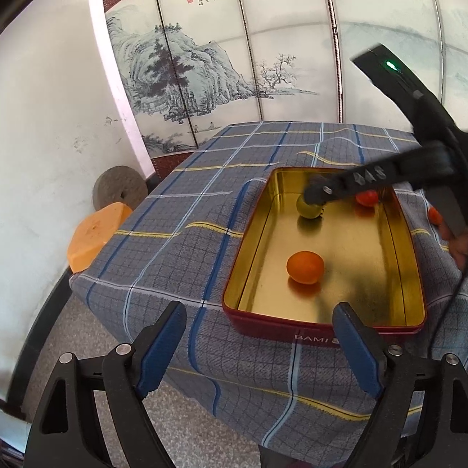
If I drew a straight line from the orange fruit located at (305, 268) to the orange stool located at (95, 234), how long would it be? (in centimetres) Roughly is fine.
80 centimetres
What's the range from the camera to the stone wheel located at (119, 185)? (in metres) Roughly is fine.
1.33 metres
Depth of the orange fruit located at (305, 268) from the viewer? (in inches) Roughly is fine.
8 inches
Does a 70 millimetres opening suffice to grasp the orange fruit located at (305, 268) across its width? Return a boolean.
True
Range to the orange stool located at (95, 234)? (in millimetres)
669 millimetres
